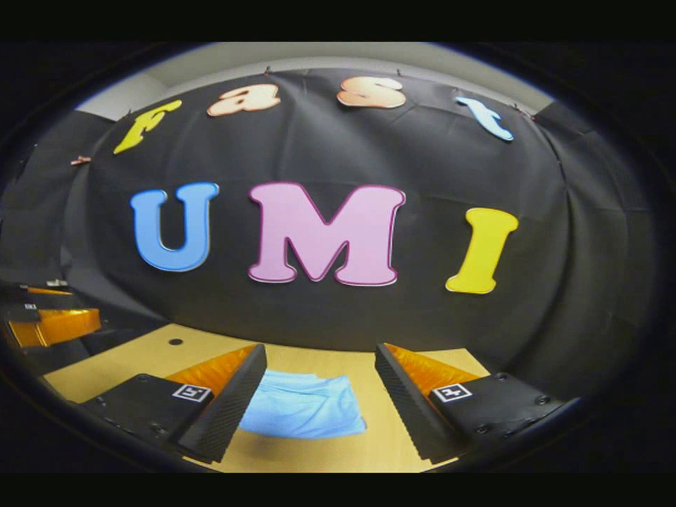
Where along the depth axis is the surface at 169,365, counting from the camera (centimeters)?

37.8 centimeters

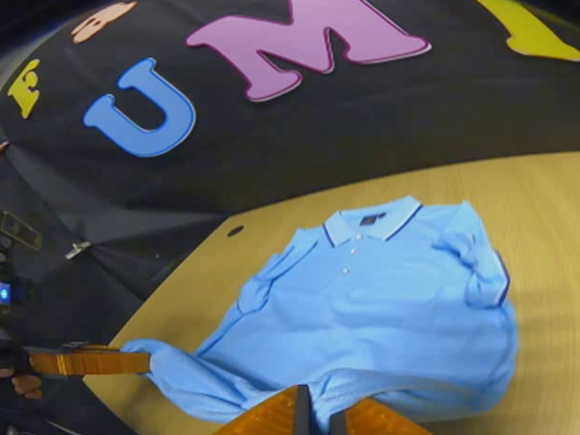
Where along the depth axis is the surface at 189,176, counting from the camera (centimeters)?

77.8 centimeters

